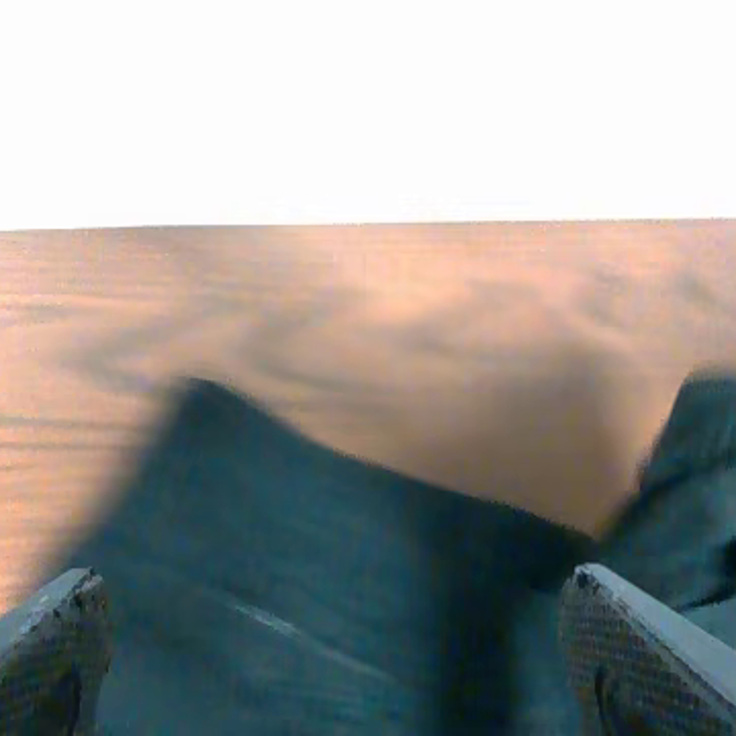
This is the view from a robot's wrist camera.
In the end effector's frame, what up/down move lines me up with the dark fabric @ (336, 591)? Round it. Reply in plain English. The up/down move of the end effector in its own frame that lines it up with the dark fabric @ (336, 591) is 18 cm down.
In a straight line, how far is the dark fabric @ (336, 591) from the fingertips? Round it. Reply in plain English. The dark fabric @ (336, 591) lies roughly 26 cm from the fingertips.
